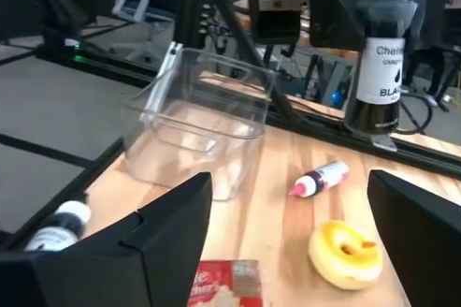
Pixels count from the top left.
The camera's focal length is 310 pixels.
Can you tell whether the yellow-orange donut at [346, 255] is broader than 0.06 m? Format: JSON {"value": true}
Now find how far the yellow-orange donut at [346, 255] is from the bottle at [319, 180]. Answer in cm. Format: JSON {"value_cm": 12.8}
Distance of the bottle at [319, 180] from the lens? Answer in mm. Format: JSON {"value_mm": 435}
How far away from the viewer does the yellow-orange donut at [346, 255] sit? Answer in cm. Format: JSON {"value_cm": 32.6}
